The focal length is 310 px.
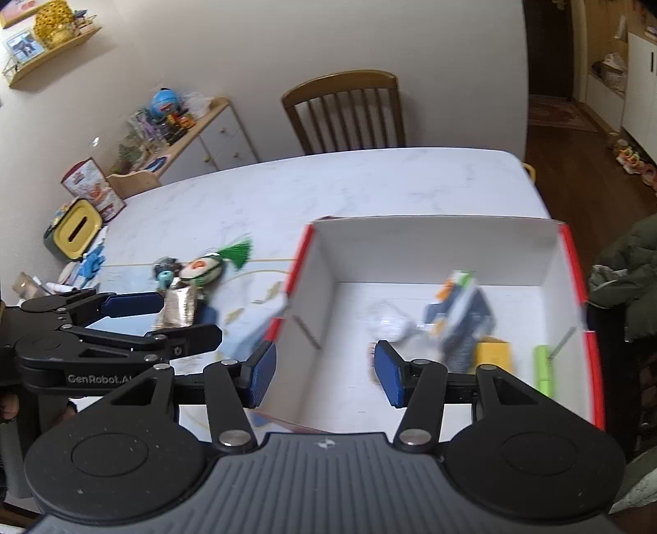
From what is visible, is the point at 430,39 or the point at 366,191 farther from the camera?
the point at 430,39

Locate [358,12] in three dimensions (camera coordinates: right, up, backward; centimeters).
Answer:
(12.0, 94.7, -80.9)

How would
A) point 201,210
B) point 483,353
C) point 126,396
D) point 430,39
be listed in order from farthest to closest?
point 430,39
point 201,210
point 483,353
point 126,396

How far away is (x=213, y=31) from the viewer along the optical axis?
2.996ft

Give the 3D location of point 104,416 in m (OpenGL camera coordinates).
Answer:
(-0.052, -0.033, -0.053)

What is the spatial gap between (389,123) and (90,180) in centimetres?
109.9

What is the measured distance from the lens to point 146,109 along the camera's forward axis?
1.095 meters

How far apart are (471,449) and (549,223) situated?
28.7cm

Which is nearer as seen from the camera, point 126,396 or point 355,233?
point 126,396

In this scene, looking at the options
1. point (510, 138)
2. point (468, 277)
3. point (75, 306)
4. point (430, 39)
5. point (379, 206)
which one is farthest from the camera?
point (510, 138)

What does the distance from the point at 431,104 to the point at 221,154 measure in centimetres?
89.4

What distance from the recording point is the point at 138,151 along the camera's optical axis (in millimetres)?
990

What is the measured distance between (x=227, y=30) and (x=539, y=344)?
55.01 inches

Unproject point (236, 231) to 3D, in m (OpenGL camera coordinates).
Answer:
(-0.166, 0.079, -0.556)

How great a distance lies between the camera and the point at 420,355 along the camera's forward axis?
26.4 centimetres

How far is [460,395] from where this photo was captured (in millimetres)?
85

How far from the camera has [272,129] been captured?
4.252ft

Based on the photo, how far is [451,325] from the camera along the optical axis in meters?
0.268

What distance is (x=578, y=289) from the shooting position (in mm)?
198

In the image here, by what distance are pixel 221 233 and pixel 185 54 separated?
1084 millimetres

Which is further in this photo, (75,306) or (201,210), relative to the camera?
(201,210)

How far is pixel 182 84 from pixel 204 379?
1.536 meters

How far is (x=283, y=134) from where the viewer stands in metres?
1.310
